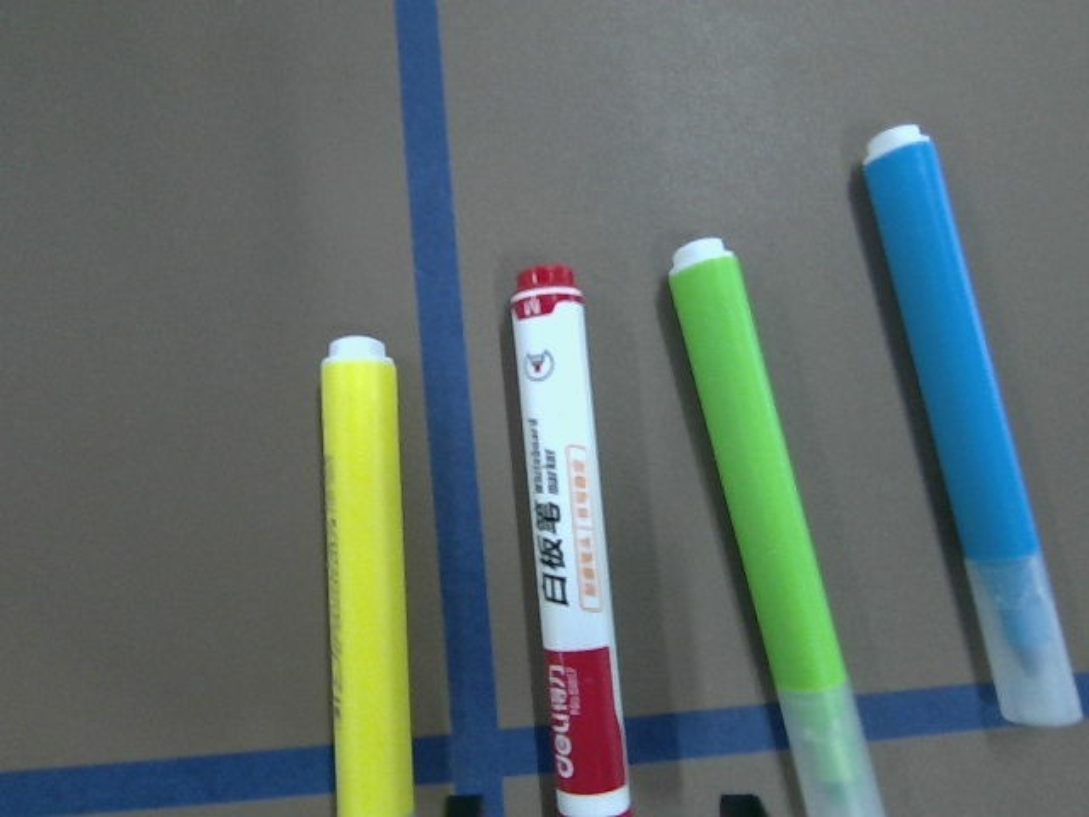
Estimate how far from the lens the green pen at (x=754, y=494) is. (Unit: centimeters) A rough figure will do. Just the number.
17
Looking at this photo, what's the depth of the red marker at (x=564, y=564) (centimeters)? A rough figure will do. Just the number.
16
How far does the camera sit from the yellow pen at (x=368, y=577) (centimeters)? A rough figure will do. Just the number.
16
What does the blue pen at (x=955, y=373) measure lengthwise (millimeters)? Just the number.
134
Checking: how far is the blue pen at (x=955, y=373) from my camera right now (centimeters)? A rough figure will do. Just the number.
17
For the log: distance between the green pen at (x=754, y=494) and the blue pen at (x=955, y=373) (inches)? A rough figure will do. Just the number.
2
